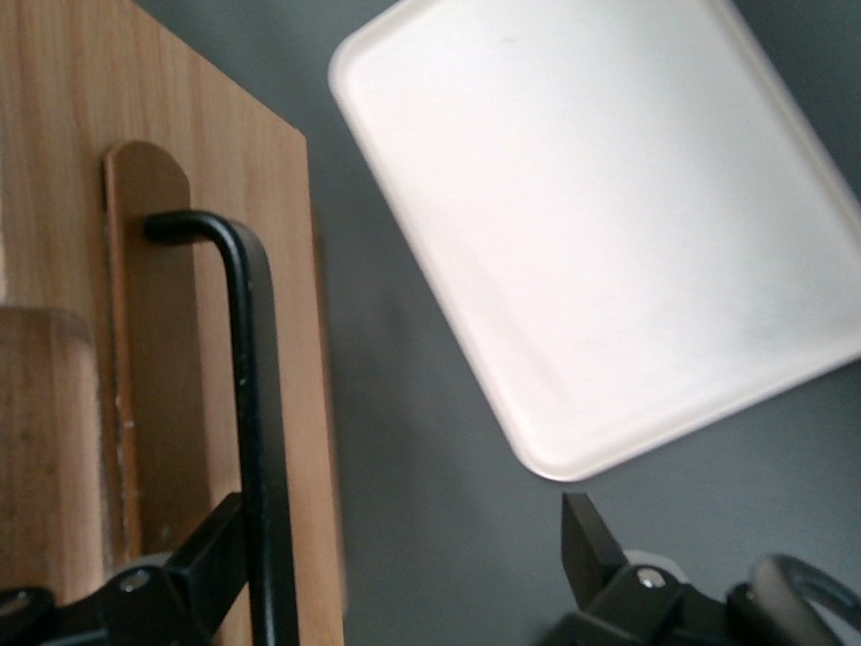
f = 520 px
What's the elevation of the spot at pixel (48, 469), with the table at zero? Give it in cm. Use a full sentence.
Measured up from the table, the spot at pixel (48, 469) is at 27.0 centimetres.
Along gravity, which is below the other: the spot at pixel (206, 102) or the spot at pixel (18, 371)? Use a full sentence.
The one that's lower is the spot at pixel (206, 102).
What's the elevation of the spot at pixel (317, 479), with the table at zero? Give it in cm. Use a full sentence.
Measured up from the table, the spot at pixel (317, 479) is at 17.7 centimetres.
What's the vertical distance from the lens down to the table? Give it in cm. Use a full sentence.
The lens's height over the table is 39.5 centimetres.
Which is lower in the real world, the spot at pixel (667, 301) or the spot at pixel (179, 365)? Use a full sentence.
The one that's lower is the spot at pixel (667, 301).
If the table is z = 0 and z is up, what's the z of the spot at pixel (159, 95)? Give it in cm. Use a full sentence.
The spot at pixel (159, 95) is 24.7 centimetres above the table.
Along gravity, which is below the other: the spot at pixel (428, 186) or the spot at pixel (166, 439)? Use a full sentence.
The one that's lower is the spot at pixel (428, 186).
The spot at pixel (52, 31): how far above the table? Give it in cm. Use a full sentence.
The spot at pixel (52, 31) is 28.4 centimetres above the table.
